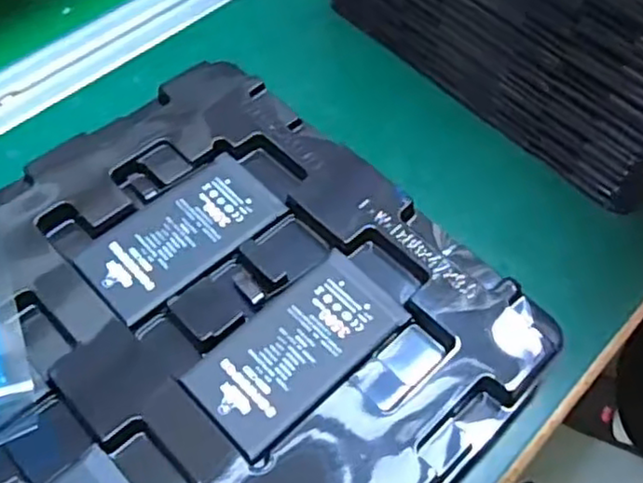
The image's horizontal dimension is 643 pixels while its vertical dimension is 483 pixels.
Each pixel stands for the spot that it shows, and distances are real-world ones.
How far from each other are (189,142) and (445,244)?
0.421 feet

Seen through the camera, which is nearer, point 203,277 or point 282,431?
point 282,431

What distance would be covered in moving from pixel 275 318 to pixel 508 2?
7.38 inches

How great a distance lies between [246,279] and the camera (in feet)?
0.952

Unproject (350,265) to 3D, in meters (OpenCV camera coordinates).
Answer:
(0.013, 0.010, 0.296)

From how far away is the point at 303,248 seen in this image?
0.299 metres

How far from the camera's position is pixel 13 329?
0.896ft

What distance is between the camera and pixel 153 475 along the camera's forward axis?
0.246m

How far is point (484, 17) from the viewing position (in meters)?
0.346

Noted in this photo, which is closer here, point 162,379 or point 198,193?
point 162,379

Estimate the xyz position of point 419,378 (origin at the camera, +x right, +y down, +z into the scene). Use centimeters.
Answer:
(3.8, 5.3, 26.8)

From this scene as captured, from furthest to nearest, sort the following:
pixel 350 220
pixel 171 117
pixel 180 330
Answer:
pixel 171 117
pixel 350 220
pixel 180 330

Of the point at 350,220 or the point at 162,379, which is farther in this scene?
the point at 350,220

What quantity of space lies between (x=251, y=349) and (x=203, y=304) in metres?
0.028

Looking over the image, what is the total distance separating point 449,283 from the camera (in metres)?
0.287

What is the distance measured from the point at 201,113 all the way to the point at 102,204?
0.066 metres

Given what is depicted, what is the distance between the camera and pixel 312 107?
0.398 metres

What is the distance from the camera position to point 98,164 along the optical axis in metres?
0.317

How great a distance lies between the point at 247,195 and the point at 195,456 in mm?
120

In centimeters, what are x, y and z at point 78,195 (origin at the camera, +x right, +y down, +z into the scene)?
(-10.9, -2.1, 30.8)

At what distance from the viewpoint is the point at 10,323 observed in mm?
273

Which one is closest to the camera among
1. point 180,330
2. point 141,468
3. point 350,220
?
point 141,468

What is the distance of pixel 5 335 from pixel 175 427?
8.0cm
